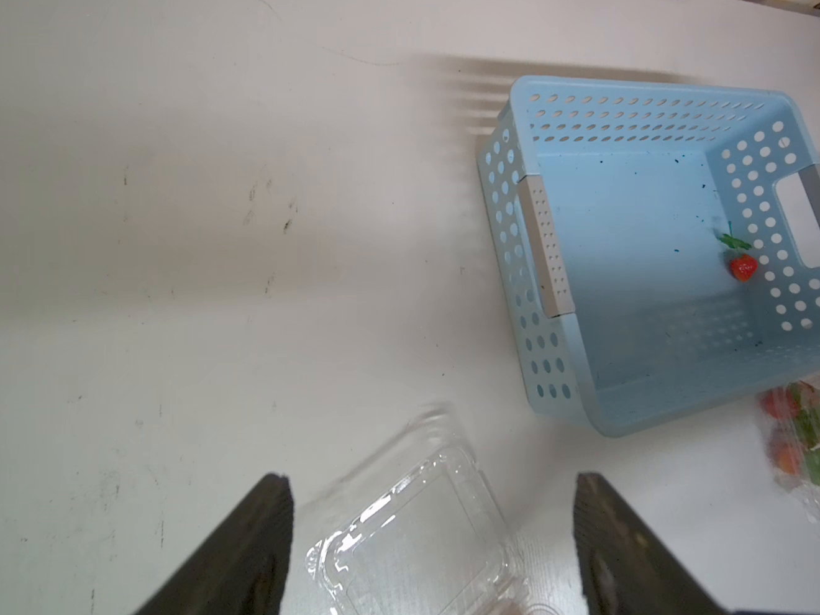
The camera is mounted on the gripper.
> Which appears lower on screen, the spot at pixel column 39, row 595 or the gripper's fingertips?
the spot at pixel column 39, row 595
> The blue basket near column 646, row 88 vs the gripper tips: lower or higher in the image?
higher
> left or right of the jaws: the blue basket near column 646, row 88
right
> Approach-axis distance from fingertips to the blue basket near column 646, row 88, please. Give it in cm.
27.0
